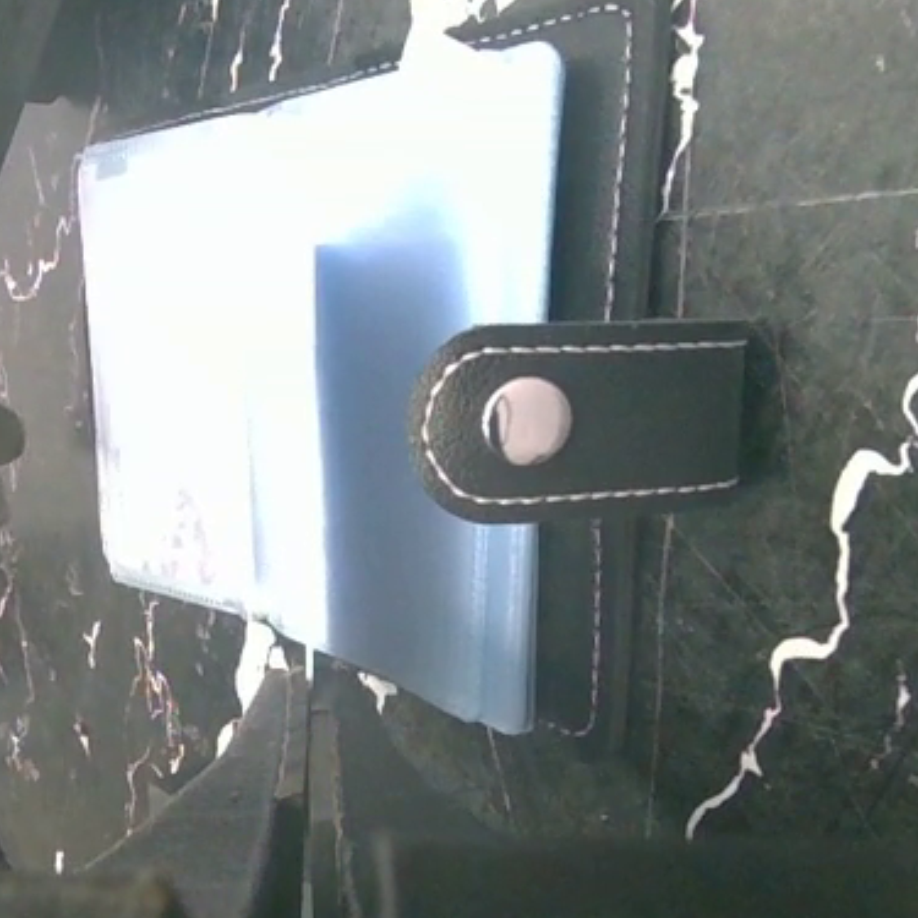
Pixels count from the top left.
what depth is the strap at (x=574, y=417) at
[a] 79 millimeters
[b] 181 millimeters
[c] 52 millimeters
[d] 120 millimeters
[d]
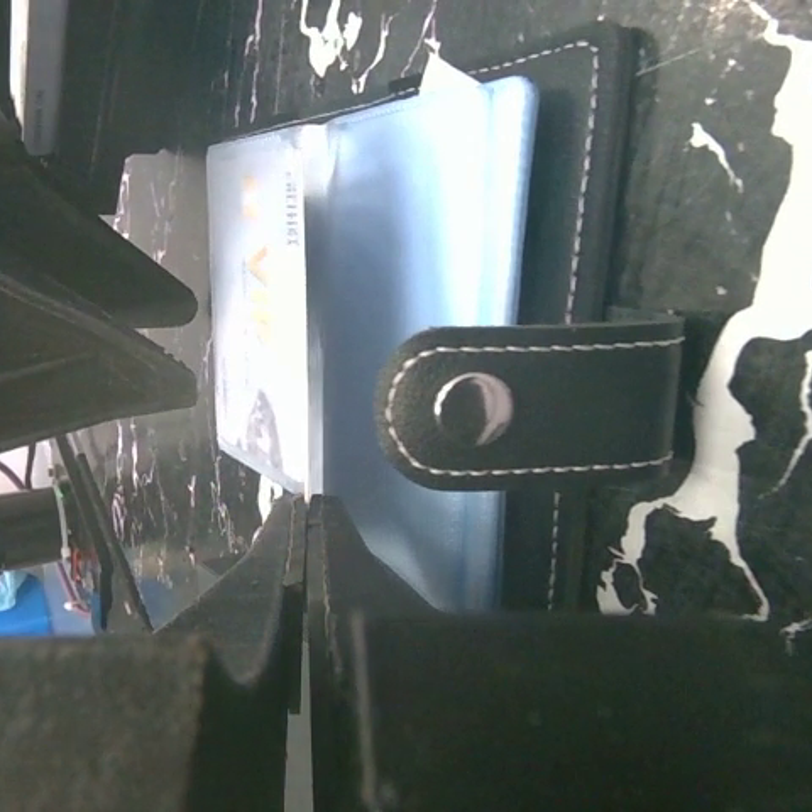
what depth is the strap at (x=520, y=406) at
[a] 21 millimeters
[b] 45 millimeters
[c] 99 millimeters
[c]
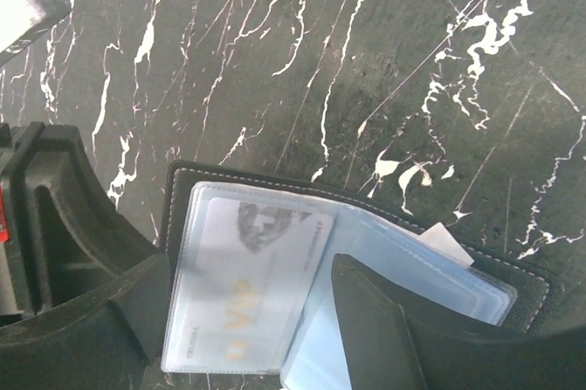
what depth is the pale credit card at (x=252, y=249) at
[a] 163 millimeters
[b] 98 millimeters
[a]
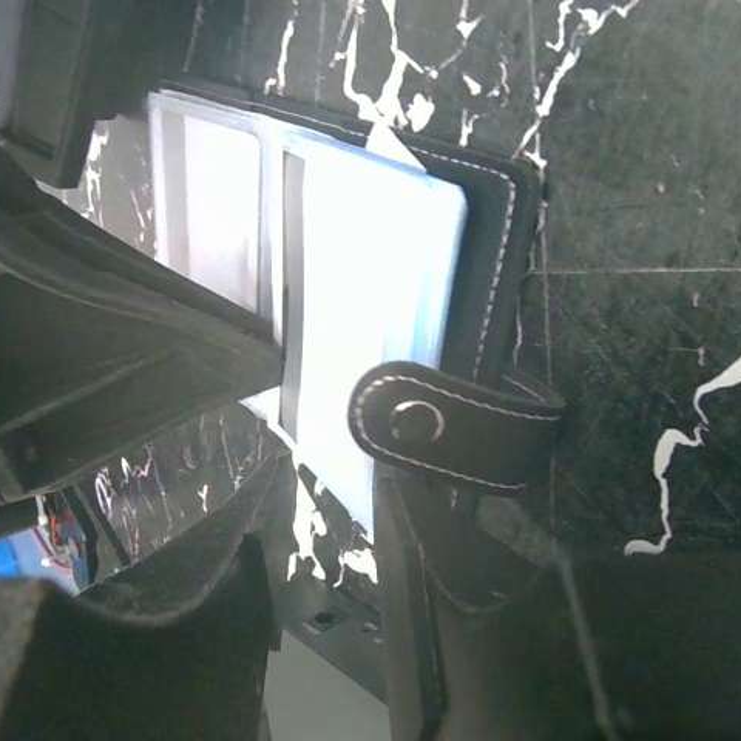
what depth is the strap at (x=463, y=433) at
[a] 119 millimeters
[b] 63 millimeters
[a]
